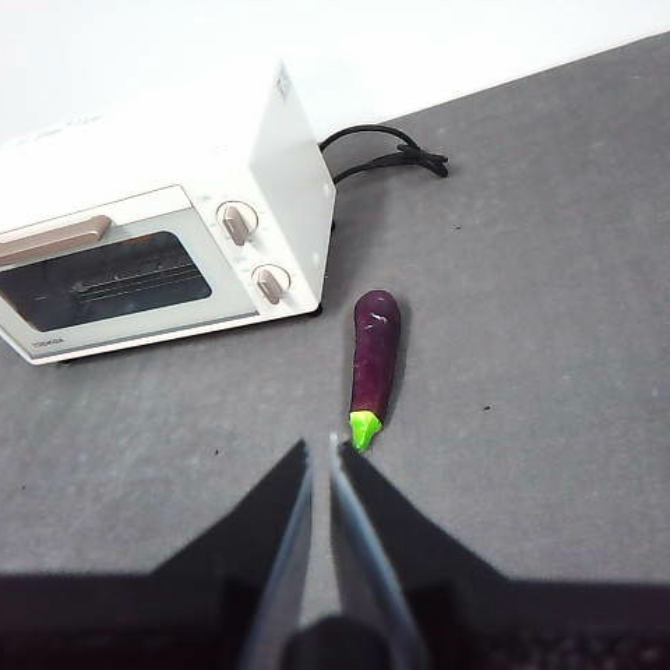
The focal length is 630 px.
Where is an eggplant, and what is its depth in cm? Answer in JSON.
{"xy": [373, 351], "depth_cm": 55.1}
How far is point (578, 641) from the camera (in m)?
0.052
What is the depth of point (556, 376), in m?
0.513
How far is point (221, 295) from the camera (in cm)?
62.1
